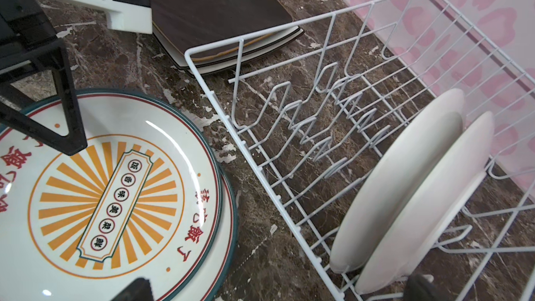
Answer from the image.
> Check whether the dish rack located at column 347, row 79 sits less than 24 cm away from the jaw tips.
no
> Would the pale plate located at column 407, row 162 remain out ahead of the end effector after it moves 5 cm forward?
yes
> the larger round plate located at column 61, row 226 less than 9.7 cm from the end effector fingertips
no
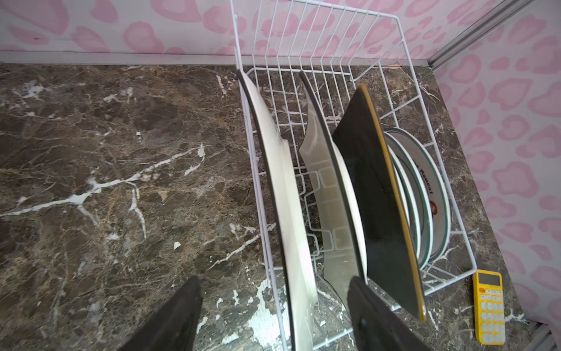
> Check whether the white plate located at column 294, row 249 sits less than 7.6 cm away from the jaw tips.
yes
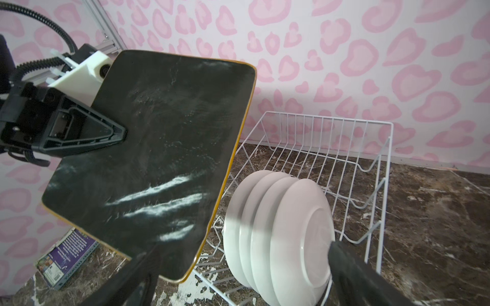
> Check whether the plate located at column 303, row 234 sits less than 10 cm away from the jaw tips.
no
